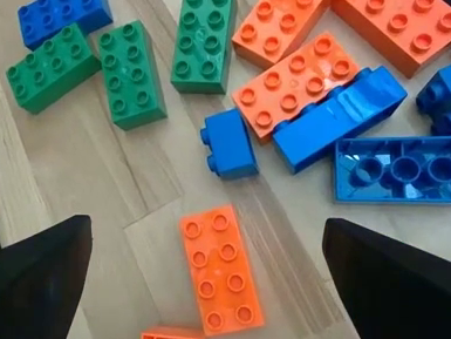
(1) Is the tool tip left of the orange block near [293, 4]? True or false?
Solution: true
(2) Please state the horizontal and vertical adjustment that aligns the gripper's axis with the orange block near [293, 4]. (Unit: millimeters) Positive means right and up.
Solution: [56, 65]
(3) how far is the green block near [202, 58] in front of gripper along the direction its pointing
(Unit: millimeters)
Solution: 140
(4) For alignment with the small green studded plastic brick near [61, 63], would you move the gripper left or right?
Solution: left
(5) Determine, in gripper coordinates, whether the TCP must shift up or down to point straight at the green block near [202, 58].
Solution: up
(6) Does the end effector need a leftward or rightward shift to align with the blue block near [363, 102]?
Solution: right
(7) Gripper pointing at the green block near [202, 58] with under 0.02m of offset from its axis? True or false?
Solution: false
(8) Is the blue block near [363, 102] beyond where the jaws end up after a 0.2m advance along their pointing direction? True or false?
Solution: false
